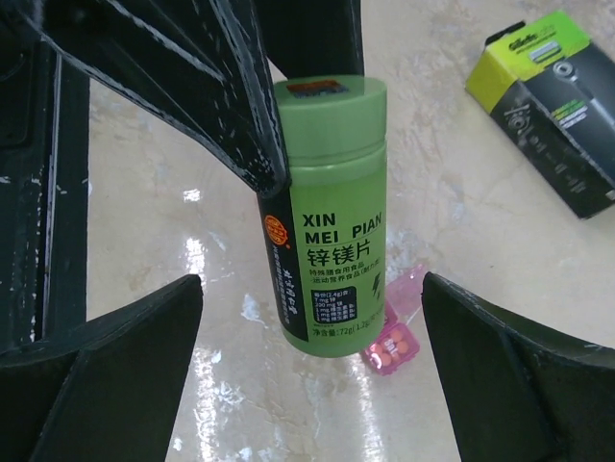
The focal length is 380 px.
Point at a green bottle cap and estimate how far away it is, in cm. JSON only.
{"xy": [333, 115], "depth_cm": 11.0}
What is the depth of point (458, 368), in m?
0.113
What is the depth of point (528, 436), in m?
0.076
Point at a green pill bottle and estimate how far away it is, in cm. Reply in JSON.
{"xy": [325, 223], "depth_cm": 12.6}
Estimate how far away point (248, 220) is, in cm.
35.0
